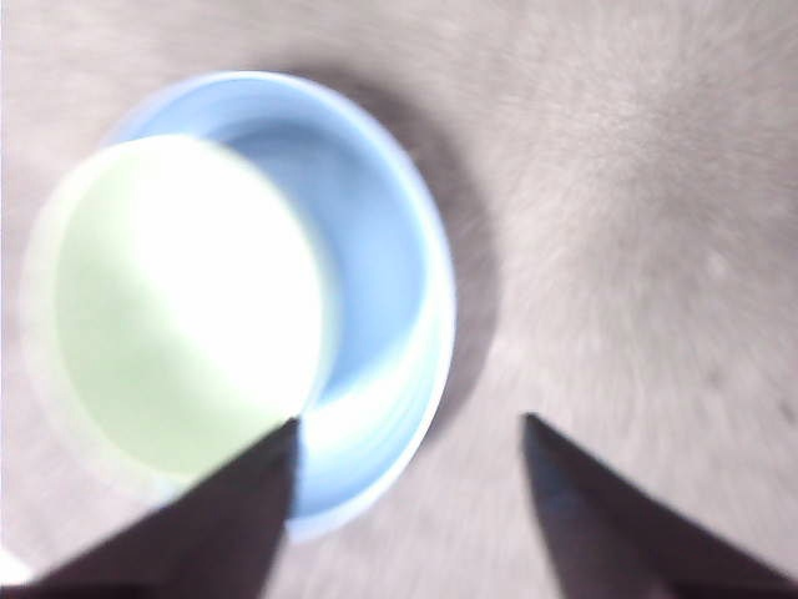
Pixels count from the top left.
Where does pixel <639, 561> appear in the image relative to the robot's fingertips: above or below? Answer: Pixel <639, 561> appears below the robot's fingertips in the image.
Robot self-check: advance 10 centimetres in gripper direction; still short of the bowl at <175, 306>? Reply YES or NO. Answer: YES.
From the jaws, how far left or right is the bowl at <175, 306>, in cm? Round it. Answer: To line the gripper up with the bowl at <175, 306>, it needs to move 11 centimetres left.
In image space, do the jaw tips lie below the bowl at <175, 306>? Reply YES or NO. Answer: YES.
